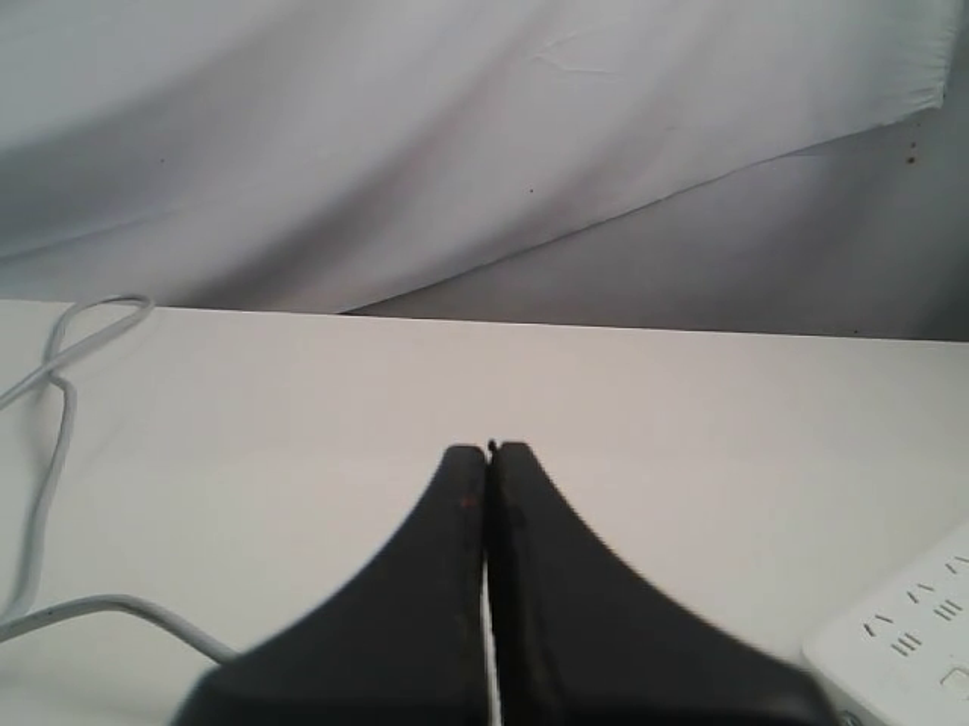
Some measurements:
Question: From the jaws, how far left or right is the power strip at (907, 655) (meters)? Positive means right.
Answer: +0.195

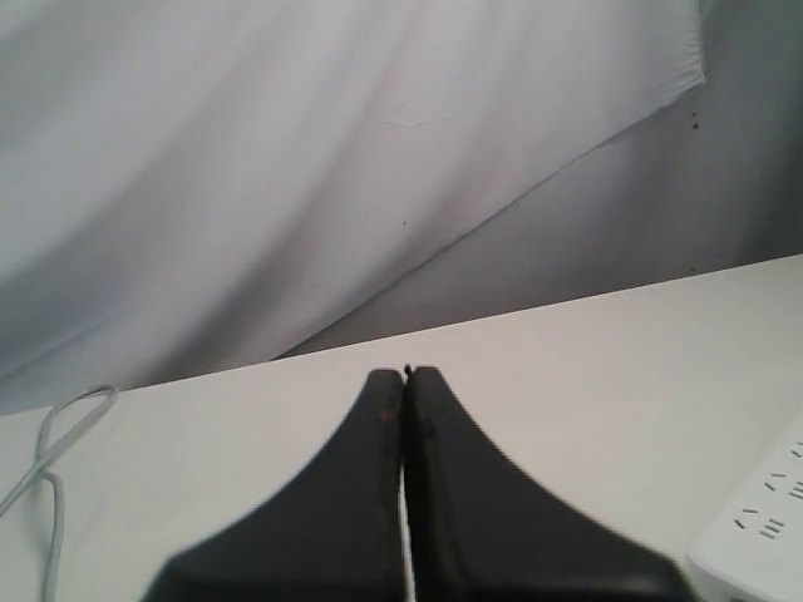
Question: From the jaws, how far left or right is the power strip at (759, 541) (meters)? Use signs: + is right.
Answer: +0.197

